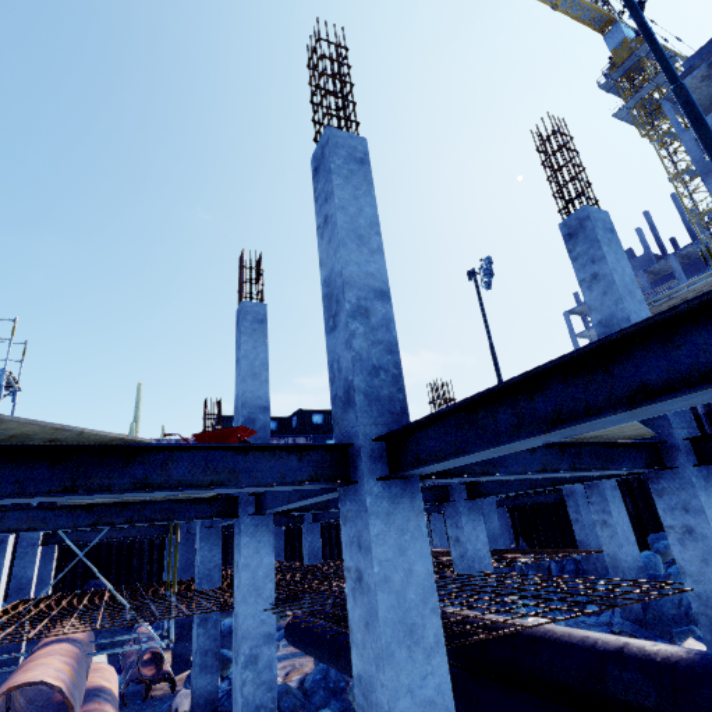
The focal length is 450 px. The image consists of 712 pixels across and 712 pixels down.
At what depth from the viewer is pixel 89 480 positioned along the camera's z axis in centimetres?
344

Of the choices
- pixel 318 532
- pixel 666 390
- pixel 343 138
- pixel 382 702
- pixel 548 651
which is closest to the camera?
pixel 666 390

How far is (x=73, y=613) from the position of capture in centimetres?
922

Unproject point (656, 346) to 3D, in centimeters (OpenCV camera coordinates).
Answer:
(145, -5, 223)

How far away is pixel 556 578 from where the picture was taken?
822 centimetres

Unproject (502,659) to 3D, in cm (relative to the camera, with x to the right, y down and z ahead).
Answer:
(175, 365, 567)

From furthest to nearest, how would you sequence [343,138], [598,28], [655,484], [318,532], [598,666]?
[598,28], [318,532], [655,484], [343,138], [598,666]

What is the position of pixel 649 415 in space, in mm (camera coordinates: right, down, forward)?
(1493, 299, 2370)

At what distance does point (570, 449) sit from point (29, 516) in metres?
8.23

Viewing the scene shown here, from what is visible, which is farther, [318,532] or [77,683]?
[318,532]

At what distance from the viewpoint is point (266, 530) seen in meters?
8.41

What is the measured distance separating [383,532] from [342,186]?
3986 mm

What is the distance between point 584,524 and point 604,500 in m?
7.03

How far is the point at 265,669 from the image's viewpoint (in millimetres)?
7638

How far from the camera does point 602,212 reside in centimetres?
817

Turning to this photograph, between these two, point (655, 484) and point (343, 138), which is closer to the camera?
point (343, 138)

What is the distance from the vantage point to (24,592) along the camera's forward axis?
45.9ft

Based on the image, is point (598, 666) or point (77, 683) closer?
point (598, 666)

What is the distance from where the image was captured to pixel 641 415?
7.70 ft

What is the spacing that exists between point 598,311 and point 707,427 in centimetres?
1354

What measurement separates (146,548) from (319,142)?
24.9 m

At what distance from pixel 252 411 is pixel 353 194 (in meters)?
5.21

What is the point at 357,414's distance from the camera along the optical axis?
14.4ft
